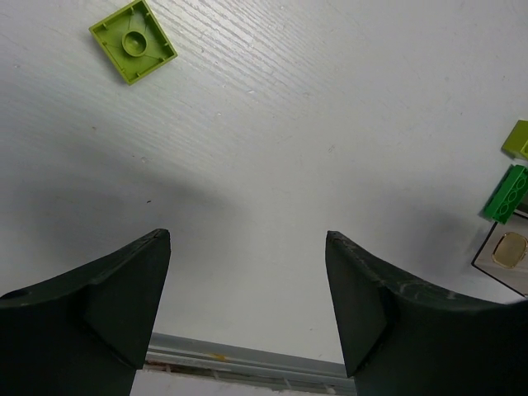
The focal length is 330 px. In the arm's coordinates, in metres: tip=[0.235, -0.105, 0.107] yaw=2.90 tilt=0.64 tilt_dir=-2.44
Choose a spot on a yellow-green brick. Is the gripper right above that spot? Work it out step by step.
Yellow-green brick: pixel (516, 144)
Where the gripper would land: (197, 179)
Gap right in the picture ≈ 0.321 m
Gap up in the picture ≈ 0.003 m
Picture right, in the arm's axes = (cos(yaw), sin(yaw)) = (cos(2.90), sin(2.90)) = (-0.971, 0.239)
Picture up, in the arm's axes = (-sin(yaw), cos(yaw)) = (-0.239, -0.971)
Move = gap right × picture right + gap up × picture up = 0.321 × (-0.971, 0.239) + 0.003 × (-0.239, -0.971) = (-0.312, 0.074) m
Goal = tip + move = (0.235, -0.105) + (-0.312, 0.074) = (-0.077, -0.031) m
Length of the move = √((-0.312)² + 0.074²) = 0.321 m
Lined up (within 0.02 m)? 0.321 ≥ 0.02, so no
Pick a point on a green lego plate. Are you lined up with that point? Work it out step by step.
Green lego plate: pixel (130, 36)
Where the gripper would land: (197, 179)
Gap right in the picture ≈ -0.033 m
Gap up in the picture ≈ 0.090 m
Picture right, in the arm's axes = (cos(yaw), sin(yaw)) = (cos(2.90), sin(2.90)) = (-0.971, 0.239)
Picture up, in the arm's axes = (-sin(yaw), cos(yaw)) = (-0.239, -0.971)
Move = gap right × picture right + gap up × picture up = -0.033 × (-0.971, 0.239) + 0.090 × (-0.239, -0.971) = (0.011, -0.095) m
Goal = tip + move = (0.235, -0.105) + (0.011, -0.095) = (0.246, -0.200) m
Length of the move = √(0.011² + (-0.095)²) = 0.096 m
Lined up (within 0.02 m)? 0.096 ≥ 0.02, so no
